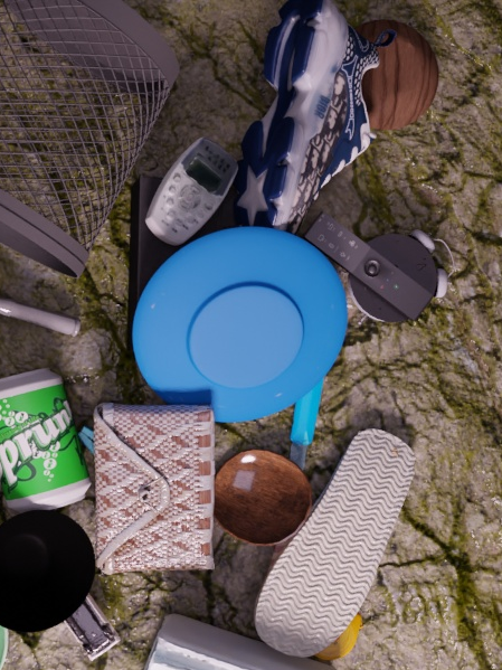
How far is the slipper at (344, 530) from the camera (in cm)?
111.6
